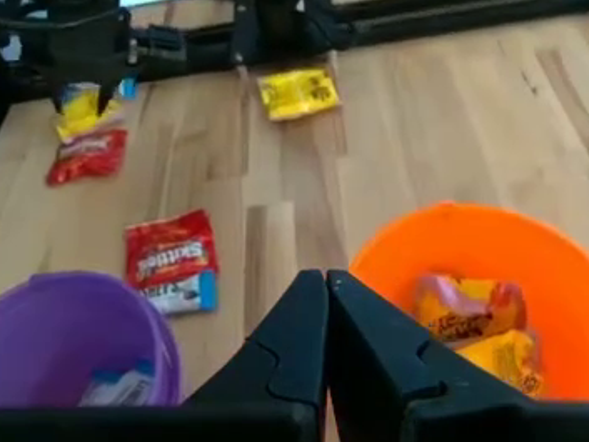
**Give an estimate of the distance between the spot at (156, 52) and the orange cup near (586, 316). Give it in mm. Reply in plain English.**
Going straight from the spot at (156, 52) to the orange cup near (586, 316) covers 393 mm.

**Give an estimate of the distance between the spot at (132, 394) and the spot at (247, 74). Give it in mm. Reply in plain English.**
Going straight from the spot at (132, 394) to the spot at (247, 74) covers 390 mm.

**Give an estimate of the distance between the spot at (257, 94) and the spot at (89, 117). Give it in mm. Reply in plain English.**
Going straight from the spot at (257, 94) to the spot at (89, 117) covers 195 mm.

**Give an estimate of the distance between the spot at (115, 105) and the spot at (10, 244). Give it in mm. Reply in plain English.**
Going straight from the spot at (115, 105) to the spot at (10, 244) covers 207 mm.

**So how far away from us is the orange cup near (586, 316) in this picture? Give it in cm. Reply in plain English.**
The camera is separated from the orange cup near (586, 316) by 30.2 cm.

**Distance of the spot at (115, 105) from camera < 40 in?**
Yes

